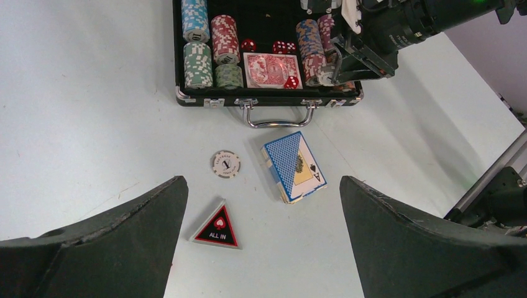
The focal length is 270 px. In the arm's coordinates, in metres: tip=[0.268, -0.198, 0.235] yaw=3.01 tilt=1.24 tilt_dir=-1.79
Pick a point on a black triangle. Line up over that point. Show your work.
Black triangle: pixel (216, 234)
Going straight down, the gripper lands at: (221, 218)
Error right in the picture: about -0.006 m
Error up in the picture: about -0.020 m
Picture right, in the arm's axes = (cos(yaw), sin(yaw)) = (cos(3.01), sin(3.01)) = (-0.991, 0.131)
Picture up, in the arm's axes = (-sin(yaw), cos(yaw)) = (-0.131, -0.991)
Move = error right * picture right + error up * picture up = -0.006 * (-0.991, 0.131) + (-0.020) * (-0.131, -0.991) = (0.009, 0.019) m
New position = tip + move = (0.268, -0.198) + (0.009, 0.019) = (0.277, -0.179) m
Length of the move = sqrt(0.009^2 + 0.019^2) = 0.021 m
Lined up to begin with (within 0.02 m)? 0.021 >= 0.02, so no
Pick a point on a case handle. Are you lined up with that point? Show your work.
Case handle: pixel (246, 103)
Going straight down, the gripper lands at: (221, 218)
Error right in the picture: about 0.024 m
Error up in the picture: about 0.159 m
Picture right, in the arm's axes = (cos(yaw), sin(yaw)) = (cos(3.01), sin(3.01)) = (-0.991, 0.131)
Picture up, in the arm's axes = (-sin(yaw), cos(yaw)) = (-0.131, -0.991)
Move = error right * picture right + error up * picture up = 0.024 * (-0.991, 0.131) + 0.159 * (-0.131, -0.991) = (-0.045, -0.154) m
New position = tip + move = (0.268, -0.198) + (-0.045, -0.154) = (0.223, -0.352) m
Length of the move = sqrt((-0.045)^2 + (-0.154)^2) = 0.160 m
Lined up (within 0.02 m)? 0.160 >= 0.02, so no
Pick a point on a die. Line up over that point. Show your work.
Die: pixel (247, 43)
Going straight down, the gripper lands at: (221, 218)
Error right in the picture: about 0.025 m
Error up in the picture: about 0.270 m
Picture right, in the arm's axes = (cos(yaw), sin(yaw)) = (cos(3.01), sin(3.01)) = (-0.991, 0.131)
Picture up, in the arm's axes = (-sin(yaw), cos(yaw)) = (-0.131, -0.991)
Move = error right * picture right + error up * picture up = 0.025 * (-0.991, 0.131) + 0.270 * (-0.131, -0.991) = (-0.060, -0.264) m
New position = tip + move = (0.268, -0.198) + (-0.060, -0.264) = (0.208, -0.462) m
Length of the move = sqrt((-0.060)^2 + (-0.264)^2) = 0.271 m
Lined up to begin with (within 0.02 m)? 0.271 >= 0.02, so no
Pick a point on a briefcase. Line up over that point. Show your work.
Briefcase: pixel (266, 23)
Going straight down, the gripper lands at: (221, 218)
Error right in the picture: about 0.060 m
Error up in the picture: about 0.337 m
Picture right, in the arm's axes = (cos(yaw), sin(yaw)) = (cos(3.01), sin(3.01)) = (-0.991, 0.131)
Picture up, in the arm's axes = (-sin(yaw), cos(yaw)) = (-0.131, -0.991)
Move = error right * picture right + error up * picture up = 0.060 * (-0.991, 0.131) + 0.337 * (-0.131, -0.991) = (-0.104, -0.326) m
New position = tip + move = (0.268, -0.198) + (-0.104, -0.326) = (0.164, -0.524) m
Length of the move = sqrt((-0.104)^2 + (-0.326)^2) = 0.342 m
Lined up to begin with (within 0.02 m)? 0.342 >= 0.02, so no
